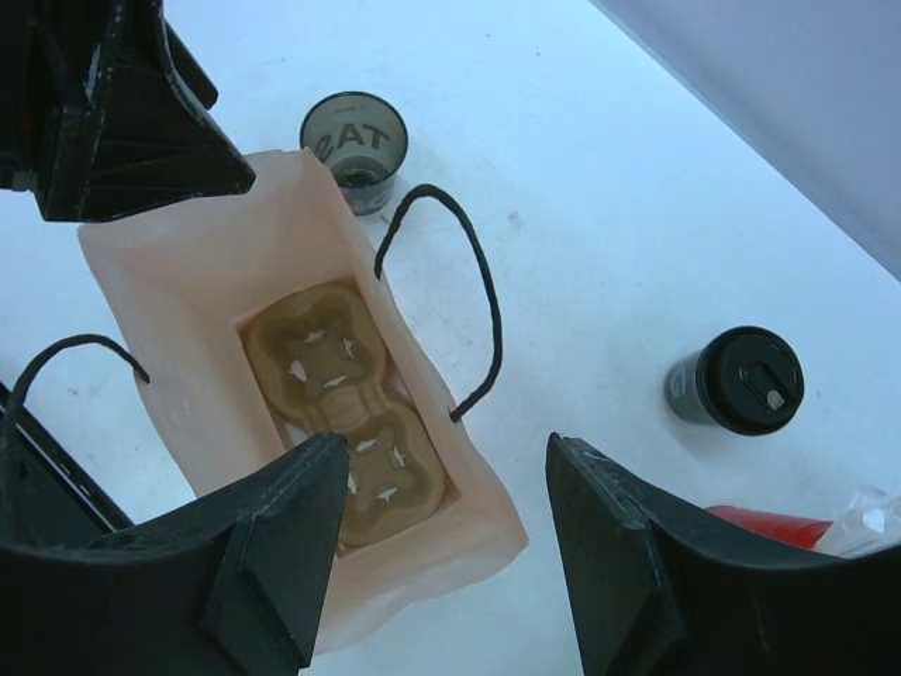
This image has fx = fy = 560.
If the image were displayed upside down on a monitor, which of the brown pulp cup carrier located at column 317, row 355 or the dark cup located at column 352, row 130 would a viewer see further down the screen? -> the dark cup
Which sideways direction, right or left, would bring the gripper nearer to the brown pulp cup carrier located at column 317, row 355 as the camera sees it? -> left
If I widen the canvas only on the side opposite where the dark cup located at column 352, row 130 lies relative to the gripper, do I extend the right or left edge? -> right
